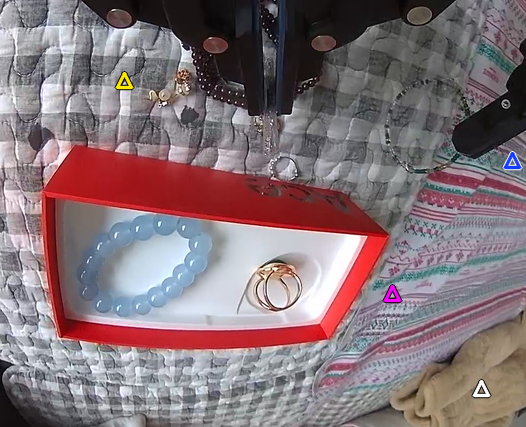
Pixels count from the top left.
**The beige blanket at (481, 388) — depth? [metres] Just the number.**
0.658

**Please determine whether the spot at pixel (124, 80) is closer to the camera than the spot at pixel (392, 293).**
Yes.

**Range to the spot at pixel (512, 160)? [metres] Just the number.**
0.378

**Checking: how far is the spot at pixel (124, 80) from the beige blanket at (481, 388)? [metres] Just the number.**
1.090

